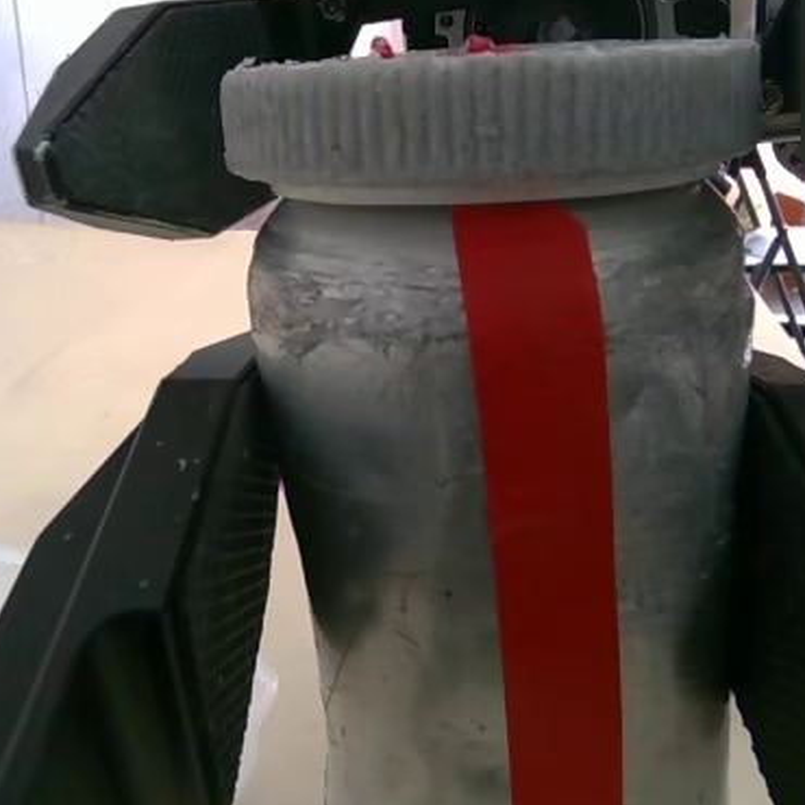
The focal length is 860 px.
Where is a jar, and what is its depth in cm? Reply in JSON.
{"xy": [497, 518], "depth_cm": 7.0}
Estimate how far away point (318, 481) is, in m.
0.08
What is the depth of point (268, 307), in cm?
7.7
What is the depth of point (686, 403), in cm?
7.0
